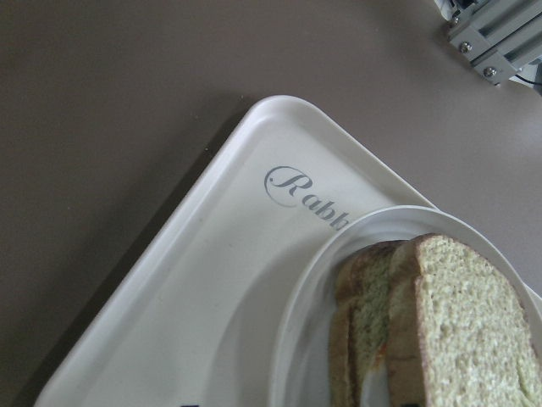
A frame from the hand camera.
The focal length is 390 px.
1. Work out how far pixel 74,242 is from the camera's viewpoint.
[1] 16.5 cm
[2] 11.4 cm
[1]
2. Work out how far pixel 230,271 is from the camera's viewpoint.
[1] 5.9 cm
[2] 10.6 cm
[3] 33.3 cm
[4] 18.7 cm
[4]
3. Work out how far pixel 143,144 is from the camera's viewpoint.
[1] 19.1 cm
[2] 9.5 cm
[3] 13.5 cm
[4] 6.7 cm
[1]
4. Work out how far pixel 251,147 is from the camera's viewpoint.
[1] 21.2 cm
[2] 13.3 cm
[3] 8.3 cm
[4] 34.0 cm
[1]
